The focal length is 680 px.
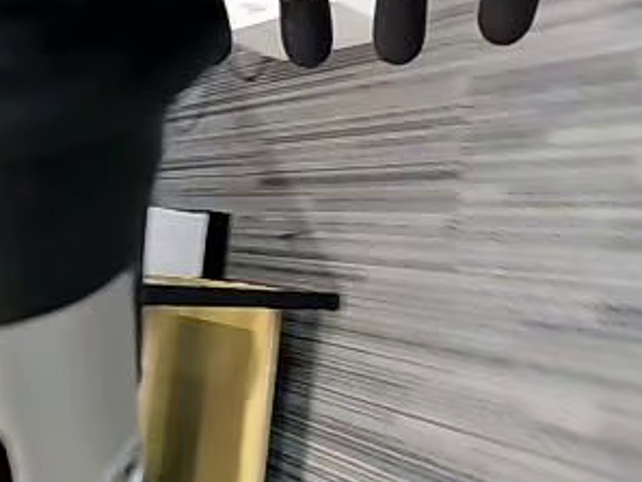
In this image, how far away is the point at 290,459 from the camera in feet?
3.15

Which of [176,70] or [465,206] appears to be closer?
[176,70]

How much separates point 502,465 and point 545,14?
1.609 ft

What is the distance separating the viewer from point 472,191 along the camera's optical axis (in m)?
0.80

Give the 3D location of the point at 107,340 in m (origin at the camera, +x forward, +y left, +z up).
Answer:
(0.066, 0.021, -0.010)

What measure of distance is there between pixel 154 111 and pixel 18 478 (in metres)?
0.04

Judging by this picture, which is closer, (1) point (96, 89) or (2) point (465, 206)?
(1) point (96, 89)

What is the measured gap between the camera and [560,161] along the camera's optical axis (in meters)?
0.73

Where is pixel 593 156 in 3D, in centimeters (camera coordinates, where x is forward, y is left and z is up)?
(70.6, -27.7, 8.7)

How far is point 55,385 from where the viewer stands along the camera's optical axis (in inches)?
2.57

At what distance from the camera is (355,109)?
93.7 cm

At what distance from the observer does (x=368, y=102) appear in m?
0.92

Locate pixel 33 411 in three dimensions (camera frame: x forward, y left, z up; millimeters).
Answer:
(66, 28, -17)

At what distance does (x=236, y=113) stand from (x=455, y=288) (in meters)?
0.52

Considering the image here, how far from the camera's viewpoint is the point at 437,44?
2.786 ft

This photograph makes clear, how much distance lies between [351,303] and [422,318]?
4.45 inches

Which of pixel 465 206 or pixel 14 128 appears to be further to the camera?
pixel 465 206

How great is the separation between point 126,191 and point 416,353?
31.22 inches

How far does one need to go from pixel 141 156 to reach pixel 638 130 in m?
0.71

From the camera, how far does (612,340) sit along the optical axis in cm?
68.0

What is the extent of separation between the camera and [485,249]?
0.78 meters
